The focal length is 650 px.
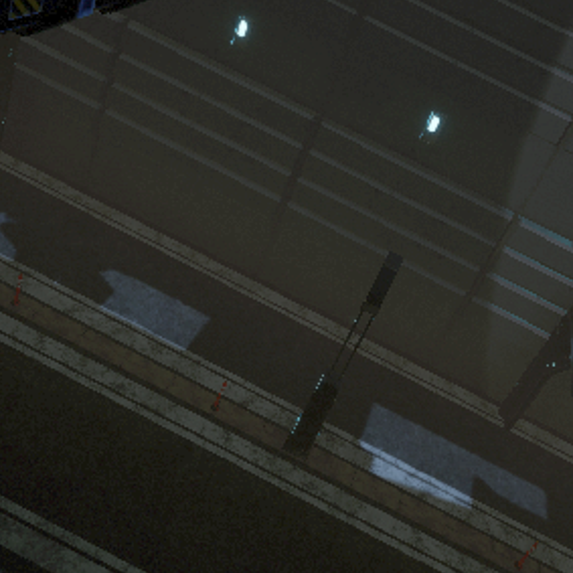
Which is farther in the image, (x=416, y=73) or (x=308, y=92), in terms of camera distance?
(x=308, y=92)

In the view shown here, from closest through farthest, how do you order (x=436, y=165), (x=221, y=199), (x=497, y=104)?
(x=497, y=104) < (x=436, y=165) < (x=221, y=199)

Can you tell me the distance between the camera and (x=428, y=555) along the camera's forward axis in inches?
635

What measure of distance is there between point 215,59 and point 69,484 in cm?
1057

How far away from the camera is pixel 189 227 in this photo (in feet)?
68.9

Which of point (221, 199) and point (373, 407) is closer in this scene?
point (373, 407)

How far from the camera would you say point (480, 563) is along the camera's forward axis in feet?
53.7

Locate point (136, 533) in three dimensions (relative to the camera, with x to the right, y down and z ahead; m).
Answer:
(-2.69, 4.57, 14.80)

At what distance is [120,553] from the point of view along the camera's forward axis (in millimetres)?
14461

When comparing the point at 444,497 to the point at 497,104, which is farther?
the point at 444,497

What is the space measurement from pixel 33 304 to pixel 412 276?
977 centimetres

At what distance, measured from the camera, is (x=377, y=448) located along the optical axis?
702 inches

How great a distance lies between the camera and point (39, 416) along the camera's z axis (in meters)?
16.0

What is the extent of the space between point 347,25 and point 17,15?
1101 centimetres

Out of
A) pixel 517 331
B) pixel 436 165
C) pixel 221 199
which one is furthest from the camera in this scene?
pixel 221 199

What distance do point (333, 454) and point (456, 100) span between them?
9.38 metres

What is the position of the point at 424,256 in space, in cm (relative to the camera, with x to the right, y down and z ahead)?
(396, -90, 1820)

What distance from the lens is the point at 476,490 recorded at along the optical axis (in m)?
17.8

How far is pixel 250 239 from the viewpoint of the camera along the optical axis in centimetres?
2039

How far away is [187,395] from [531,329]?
9.37m

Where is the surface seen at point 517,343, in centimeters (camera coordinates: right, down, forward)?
(674, 159, 1863)

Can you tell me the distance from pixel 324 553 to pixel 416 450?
3899 mm

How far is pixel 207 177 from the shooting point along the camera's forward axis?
766 inches
